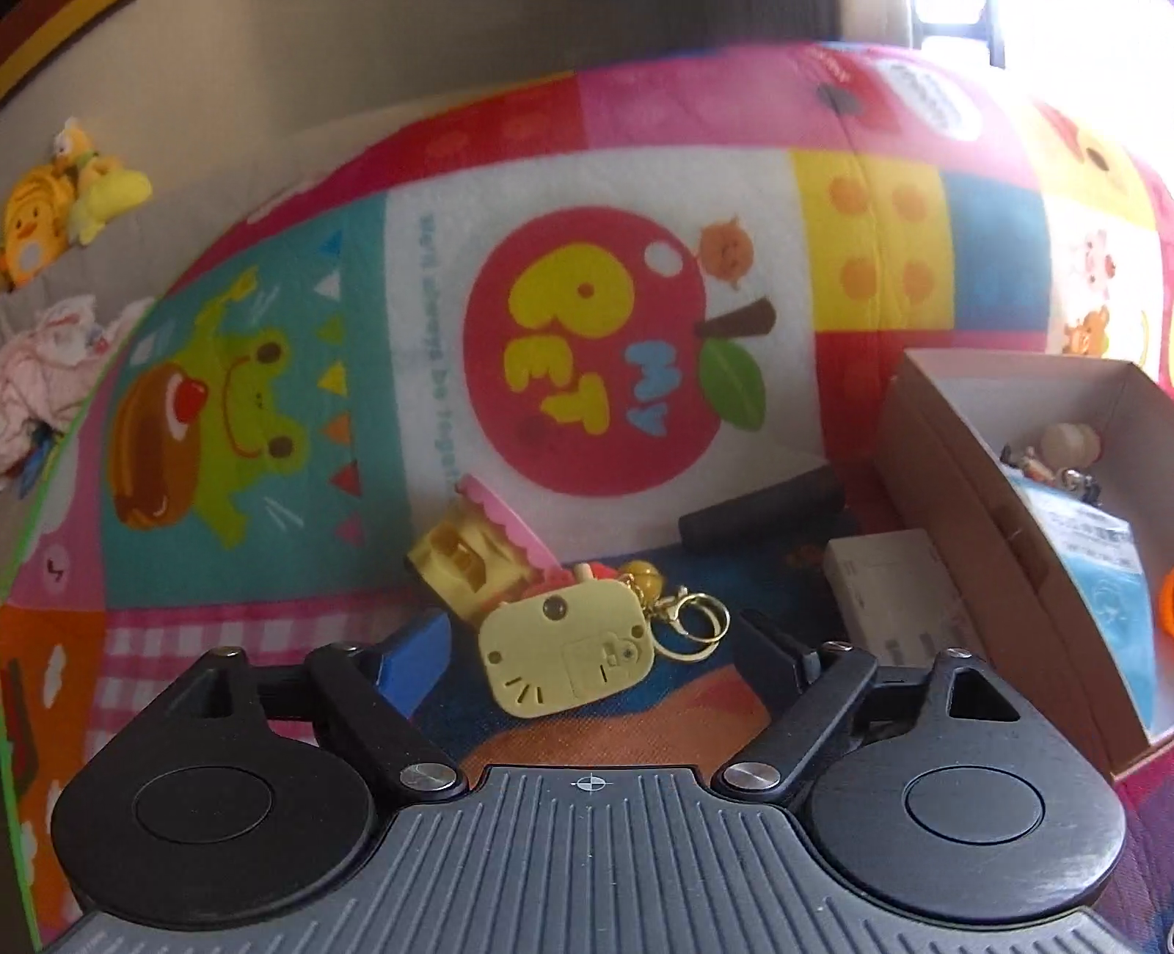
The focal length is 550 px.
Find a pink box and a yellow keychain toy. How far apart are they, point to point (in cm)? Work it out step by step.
Pink box: pixel (946, 471), depth ~ 18.2 cm
Yellow keychain toy: pixel (564, 654), depth ~ 16.9 cm
Difference across the image ~ 16.0 cm
Depth difference = 18.2 - 16.9 = 1.3 cm
Straight-line distance = sqrt(difference across the image**2 + depth difference**2) = sqrt(16.0**2 + 1.3**2) = 16.1 cm
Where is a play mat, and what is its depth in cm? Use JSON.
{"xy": [219, 632], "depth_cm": 21.1}
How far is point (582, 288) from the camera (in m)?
0.230
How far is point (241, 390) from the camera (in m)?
0.220
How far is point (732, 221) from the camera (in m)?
0.227
